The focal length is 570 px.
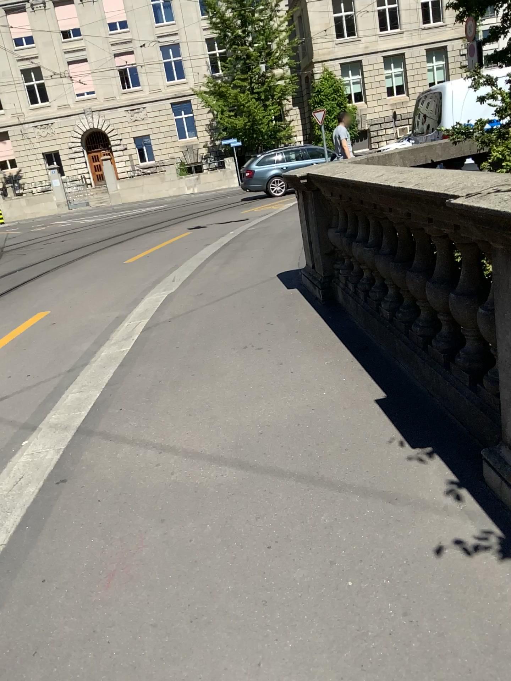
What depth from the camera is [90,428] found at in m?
3.23

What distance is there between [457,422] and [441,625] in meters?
1.06

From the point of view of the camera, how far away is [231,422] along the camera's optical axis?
9.81 ft

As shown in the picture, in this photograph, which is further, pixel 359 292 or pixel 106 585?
pixel 359 292

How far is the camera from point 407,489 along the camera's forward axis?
217cm

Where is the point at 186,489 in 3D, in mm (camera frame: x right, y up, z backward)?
(-305, -657, -2467)

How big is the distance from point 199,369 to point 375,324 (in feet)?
3.95

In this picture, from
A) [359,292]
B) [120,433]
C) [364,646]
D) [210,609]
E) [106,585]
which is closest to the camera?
[364,646]

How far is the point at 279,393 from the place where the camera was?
3.22 m

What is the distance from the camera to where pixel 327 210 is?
451 cm

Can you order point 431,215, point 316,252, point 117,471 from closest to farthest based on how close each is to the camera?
point 431,215 → point 117,471 → point 316,252

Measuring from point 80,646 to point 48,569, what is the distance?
463 millimetres

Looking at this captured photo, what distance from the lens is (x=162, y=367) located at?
3.97 meters

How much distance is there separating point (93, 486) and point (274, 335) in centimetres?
192

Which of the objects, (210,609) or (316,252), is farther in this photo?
(316,252)

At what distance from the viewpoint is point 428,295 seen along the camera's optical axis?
2.74 metres

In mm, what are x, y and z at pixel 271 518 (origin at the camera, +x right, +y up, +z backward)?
(57, -688, -2164)

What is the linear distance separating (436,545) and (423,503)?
9.0 inches

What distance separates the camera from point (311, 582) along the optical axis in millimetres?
1815

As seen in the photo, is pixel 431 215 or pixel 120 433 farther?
pixel 120 433

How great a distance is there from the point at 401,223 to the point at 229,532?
170 centimetres

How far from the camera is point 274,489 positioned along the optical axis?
7.68 ft

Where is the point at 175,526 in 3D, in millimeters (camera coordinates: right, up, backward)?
(-318, -741, -2232)
